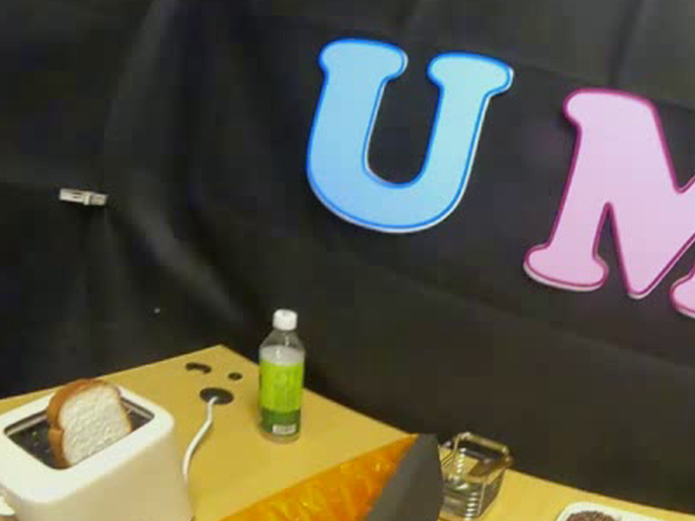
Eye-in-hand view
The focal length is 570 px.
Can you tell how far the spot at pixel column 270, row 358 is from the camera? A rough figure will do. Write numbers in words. seven hundred fifty-nine millimetres
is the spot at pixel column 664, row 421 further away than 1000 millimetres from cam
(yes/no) no
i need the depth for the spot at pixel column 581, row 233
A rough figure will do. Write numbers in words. seven hundred one millimetres
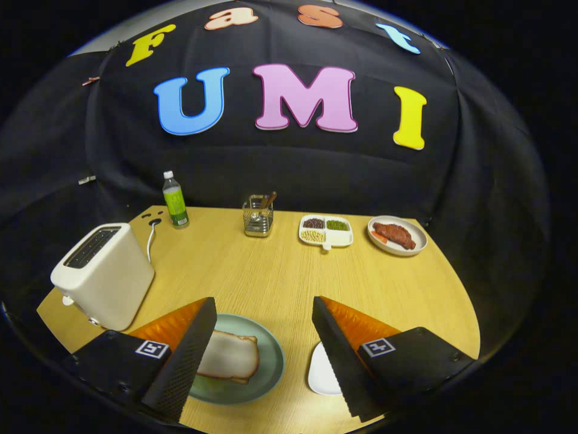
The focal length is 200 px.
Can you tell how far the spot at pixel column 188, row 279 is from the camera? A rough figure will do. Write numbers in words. three hundred seventy-seven millimetres
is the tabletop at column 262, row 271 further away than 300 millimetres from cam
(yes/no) yes
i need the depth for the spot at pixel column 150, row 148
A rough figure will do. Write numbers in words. six hundred forty-one millimetres
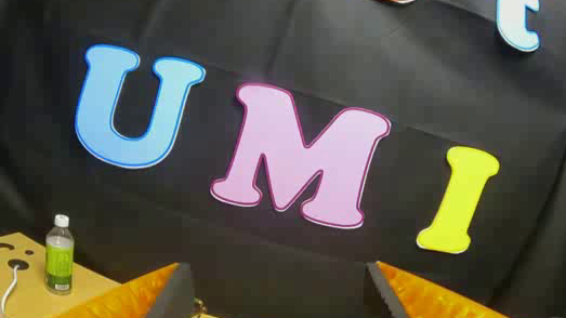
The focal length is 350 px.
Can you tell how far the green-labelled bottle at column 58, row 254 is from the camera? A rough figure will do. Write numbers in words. six hundred three millimetres
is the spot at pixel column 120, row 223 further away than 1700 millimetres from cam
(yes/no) no
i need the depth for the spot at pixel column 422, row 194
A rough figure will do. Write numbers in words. seven hundred sixty-two millimetres
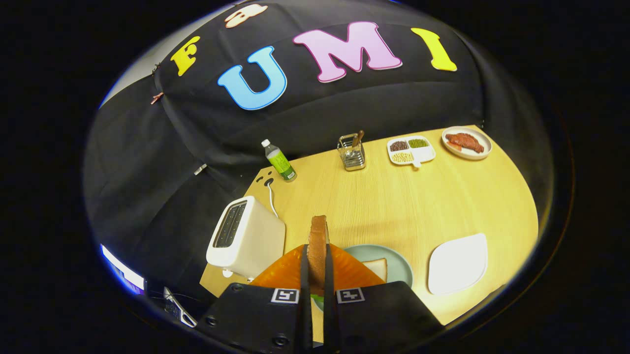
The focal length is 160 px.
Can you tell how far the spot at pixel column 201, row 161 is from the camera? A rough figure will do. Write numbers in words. eight hundred sixty-four millimetres
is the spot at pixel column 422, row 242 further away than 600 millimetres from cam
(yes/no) no
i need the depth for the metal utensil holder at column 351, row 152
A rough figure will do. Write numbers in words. five hundred one millimetres
